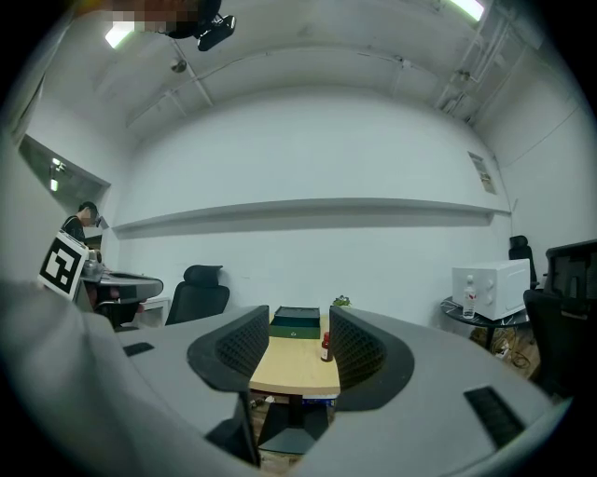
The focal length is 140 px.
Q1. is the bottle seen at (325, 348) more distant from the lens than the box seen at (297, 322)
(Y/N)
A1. N

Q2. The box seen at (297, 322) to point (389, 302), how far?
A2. approximately 68.0 centimetres

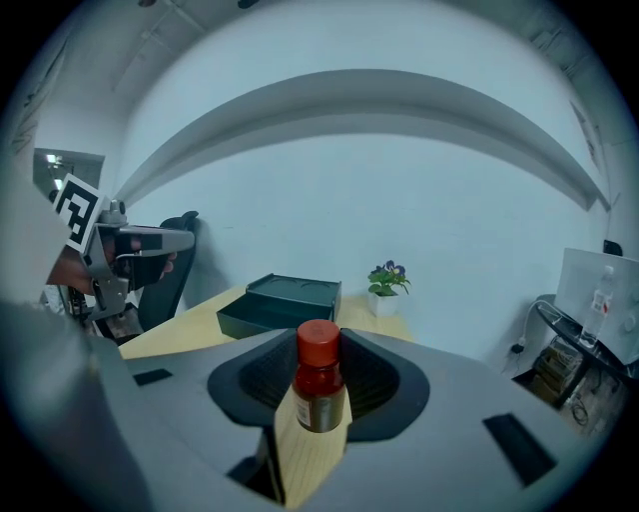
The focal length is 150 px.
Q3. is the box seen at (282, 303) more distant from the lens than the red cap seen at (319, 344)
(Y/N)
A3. Y

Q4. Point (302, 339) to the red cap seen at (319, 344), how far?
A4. approximately 1.3 centimetres

